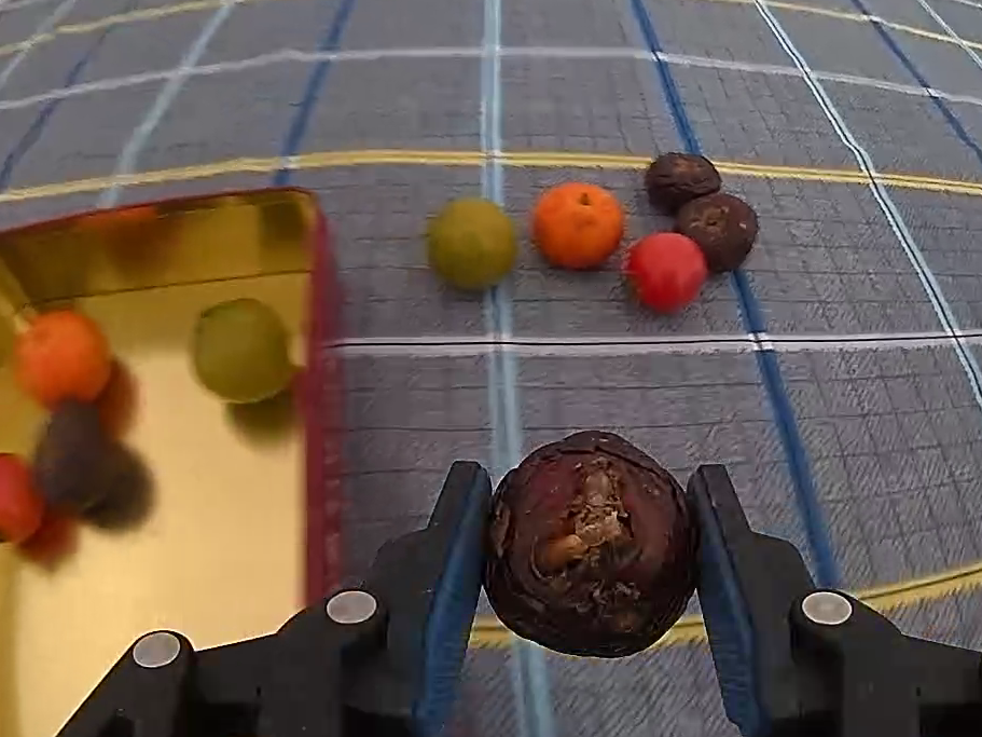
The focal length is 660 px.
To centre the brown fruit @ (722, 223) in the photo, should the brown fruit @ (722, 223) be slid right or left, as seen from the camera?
Left.
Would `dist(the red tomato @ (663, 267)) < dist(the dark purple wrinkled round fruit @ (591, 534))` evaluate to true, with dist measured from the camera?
No.
